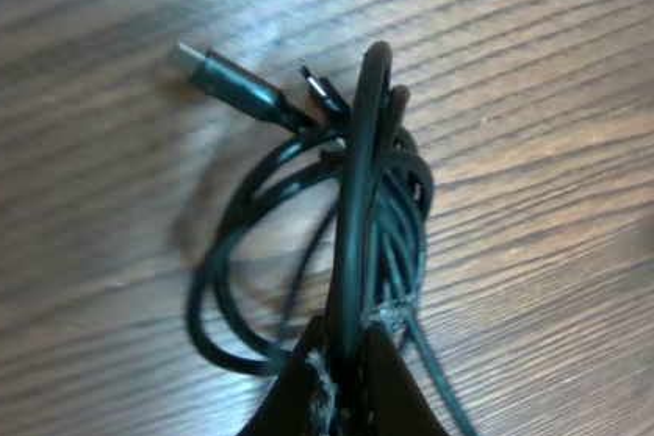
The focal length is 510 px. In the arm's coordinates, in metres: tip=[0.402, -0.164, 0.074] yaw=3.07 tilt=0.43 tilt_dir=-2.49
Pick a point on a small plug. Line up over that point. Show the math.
Small plug: pixel (210, 71)
Where the gripper would land: (275, 225)
Error right in the picture ≈ -0.020 m
Error up in the picture ≈ 0.050 m
Picture right, in the arm's axes = (cos(yaw), sin(yaw)) = (cos(3.07), sin(3.07)) = (-0.997, 0.072)
Picture up, in the arm's axes = (-sin(yaw), cos(yaw)) = (-0.072, -0.997)
Move = error right × picture right + error up × picture up = -0.020 × (-0.997, 0.072) + 0.050 × (-0.072, -0.997) = (0.016, -0.051) m
Target = tip + move = (0.402, -0.164) + (0.016, -0.051) = (0.418, -0.215) m
Distance to move = √(0.016² + (-0.051)²) = 0.053 m
Lined up already (within 0.02 m)? 0.053 ≥ 0.02, so no
